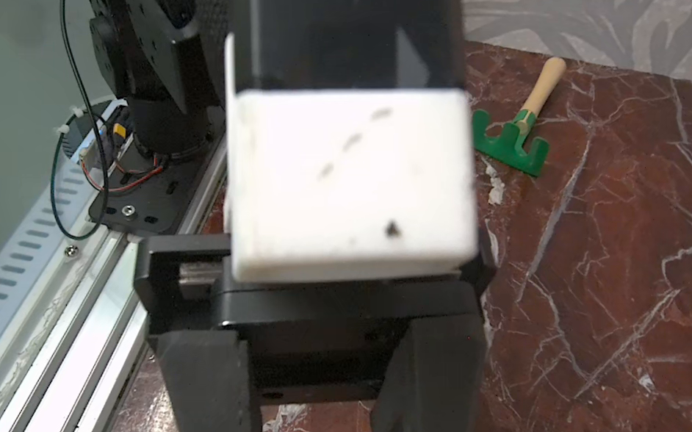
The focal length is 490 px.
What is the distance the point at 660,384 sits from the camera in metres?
0.347

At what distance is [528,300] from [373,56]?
0.356 metres

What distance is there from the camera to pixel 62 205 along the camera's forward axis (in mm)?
406

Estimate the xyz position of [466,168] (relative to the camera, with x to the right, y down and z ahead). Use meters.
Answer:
(0.015, -0.005, 0.064)

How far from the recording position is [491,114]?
20.62 inches

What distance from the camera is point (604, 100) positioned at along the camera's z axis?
1.804ft

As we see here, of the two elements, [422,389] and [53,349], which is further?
[53,349]

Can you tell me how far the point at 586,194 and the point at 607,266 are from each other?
0.076 meters

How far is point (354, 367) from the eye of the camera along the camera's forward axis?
15.5 centimetres

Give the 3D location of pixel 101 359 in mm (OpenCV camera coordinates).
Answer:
(-168, 93, 327)

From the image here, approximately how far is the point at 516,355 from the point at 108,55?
35.0 cm

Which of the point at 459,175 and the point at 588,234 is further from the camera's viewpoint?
the point at 588,234

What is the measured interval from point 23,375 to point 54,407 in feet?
0.110

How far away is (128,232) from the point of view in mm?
392

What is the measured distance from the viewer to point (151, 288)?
13.4 centimetres

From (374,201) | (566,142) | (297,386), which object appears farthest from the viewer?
(566,142)

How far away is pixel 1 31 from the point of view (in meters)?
0.554

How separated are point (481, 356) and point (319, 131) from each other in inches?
3.36

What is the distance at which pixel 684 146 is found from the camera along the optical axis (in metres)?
0.512

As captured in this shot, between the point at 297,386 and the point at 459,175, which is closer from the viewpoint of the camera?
the point at 459,175

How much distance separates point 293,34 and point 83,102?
19.42 inches

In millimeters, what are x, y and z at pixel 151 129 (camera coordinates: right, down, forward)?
(-160, -64, 412)

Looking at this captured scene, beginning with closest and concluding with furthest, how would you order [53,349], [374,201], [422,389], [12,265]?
1. [374,201]
2. [422,389]
3. [53,349]
4. [12,265]
